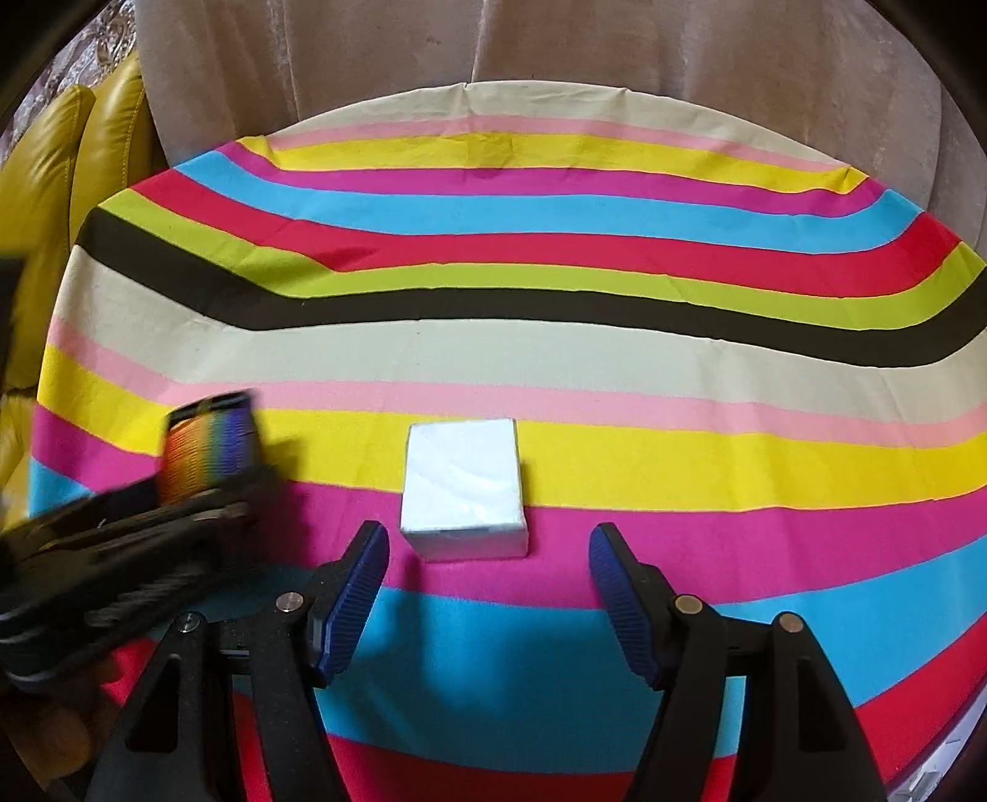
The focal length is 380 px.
Question: teleop here, will the white box fit between the pads at 0.7 in open? Return JSON.
Answer: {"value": false}

Question: So how far away from us is the white box in this picture (inches)? A rough figure will do. Return JSON.
Answer: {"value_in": 5}

